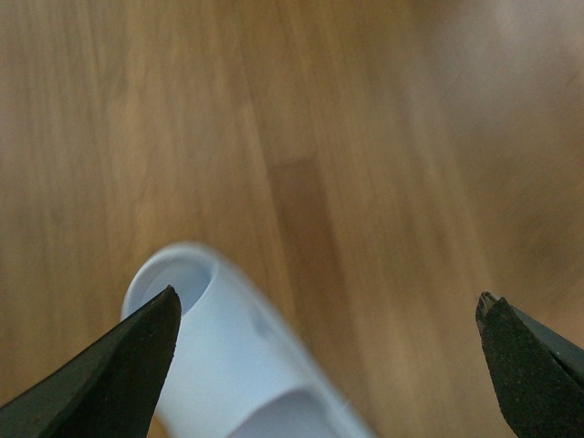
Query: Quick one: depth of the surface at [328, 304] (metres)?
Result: 0.246 metres or so.
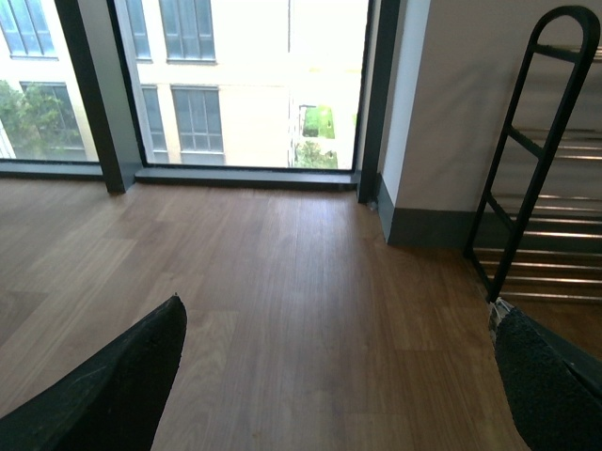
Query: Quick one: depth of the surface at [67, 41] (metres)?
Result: 1.049 metres or so.
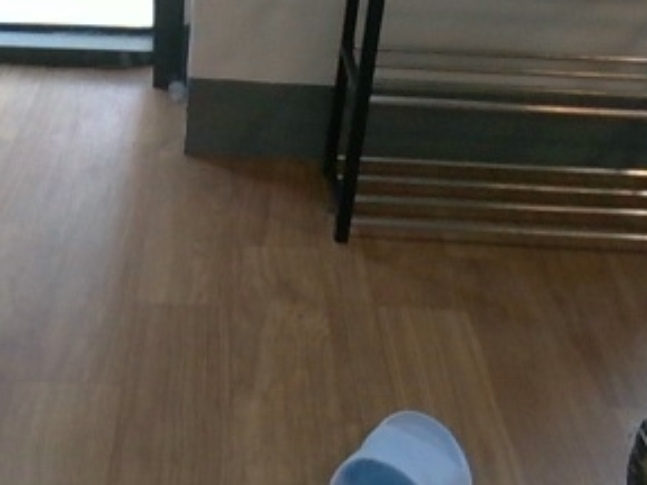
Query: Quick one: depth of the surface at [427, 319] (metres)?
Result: 1.002 metres or so.
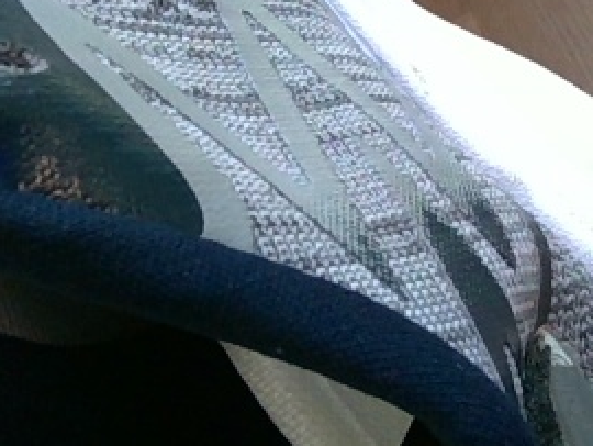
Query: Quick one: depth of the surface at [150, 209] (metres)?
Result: 0.079 metres or so.
